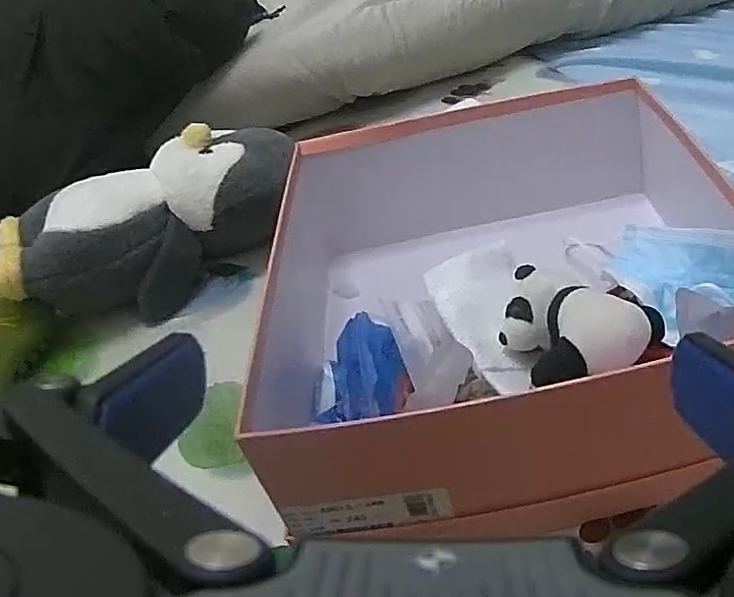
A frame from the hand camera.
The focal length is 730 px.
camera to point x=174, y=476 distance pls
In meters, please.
~0.505 meters

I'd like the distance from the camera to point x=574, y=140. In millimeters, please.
~609 millimeters

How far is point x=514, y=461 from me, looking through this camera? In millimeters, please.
~362 millimeters

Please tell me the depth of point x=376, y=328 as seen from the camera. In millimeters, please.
~496 millimeters

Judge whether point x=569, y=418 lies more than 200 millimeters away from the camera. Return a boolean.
true

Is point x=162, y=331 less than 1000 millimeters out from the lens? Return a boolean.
true

